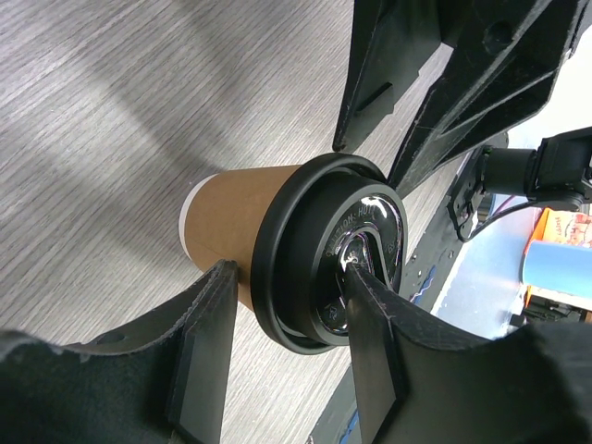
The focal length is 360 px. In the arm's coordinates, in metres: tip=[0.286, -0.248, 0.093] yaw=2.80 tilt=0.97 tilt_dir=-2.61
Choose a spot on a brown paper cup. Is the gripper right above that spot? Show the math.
Brown paper cup: at (223, 212)
Spot straight below the gripper: (288, 268)
Error right in the picture ≈ -0.008 m
Error up in the picture ≈ 0.020 m
Picture right, in the arm's axes = (cos(yaw), sin(yaw)) = (cos(2.80), sin(2.80)) = (-0.942, 0.335)
Picture up, in the arm's axes = (-sin(yaw), cos(yaw)) = (-0.335, -0.942)
Move = error right * picture right + error up * picture up = -0.008 * (-0.942, 0.335) + 0.020 * (-0.335, -0.942) = (0.001, -0.022) m
Target = tip + move = (0.286, -0.248) + (0.001, -0.022) = (0.287, -0.270) m
Distance to move = sqrt(0.001^2 + (-0.022)^2) = 0.022 m
Lined up (within 0.02 m)? 0.022 >= 0.02, so no
